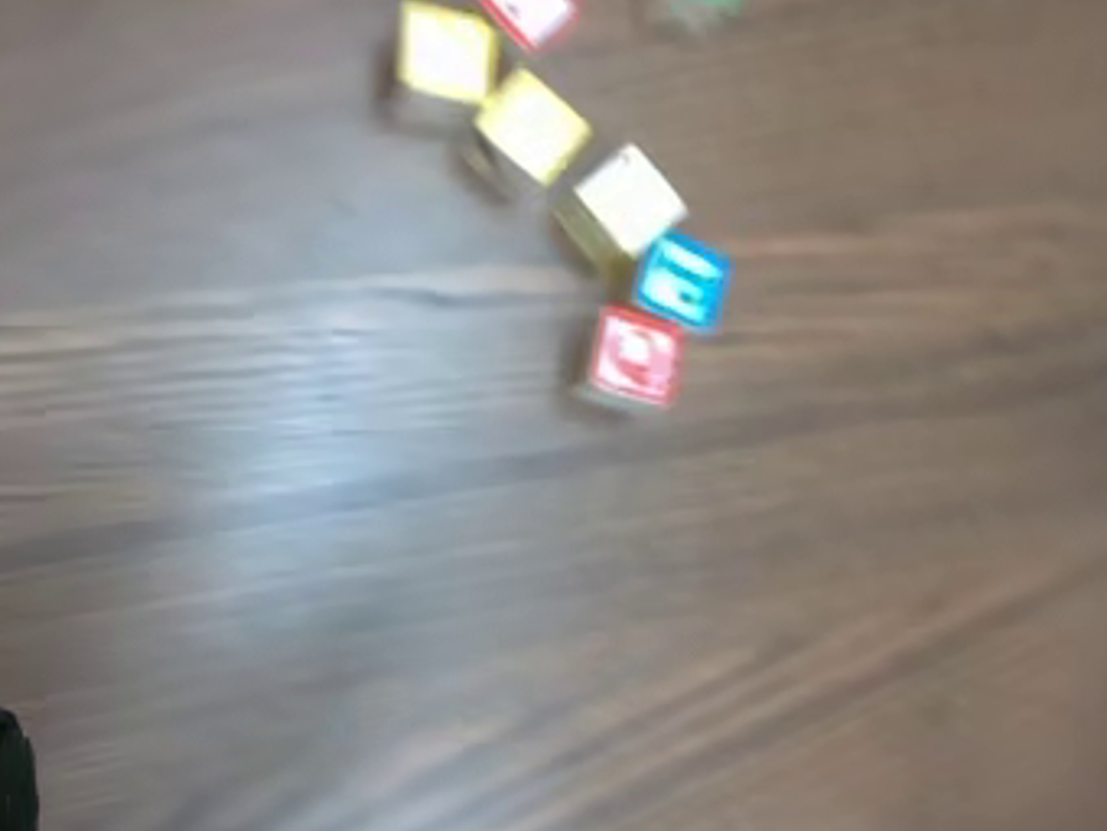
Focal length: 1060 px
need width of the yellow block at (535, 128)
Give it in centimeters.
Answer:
The yellow block at (535, 128): about 3.5 centimeters.
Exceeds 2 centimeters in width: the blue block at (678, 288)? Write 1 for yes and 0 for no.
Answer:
1
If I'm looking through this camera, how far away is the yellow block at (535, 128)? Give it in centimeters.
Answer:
Depth: 37.6 centimeters.
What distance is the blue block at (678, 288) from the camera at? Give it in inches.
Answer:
Close to 15.3 inches.
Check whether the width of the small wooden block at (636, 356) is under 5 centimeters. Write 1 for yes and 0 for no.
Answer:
1
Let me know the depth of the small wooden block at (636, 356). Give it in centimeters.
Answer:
38.3 centimeters or so.
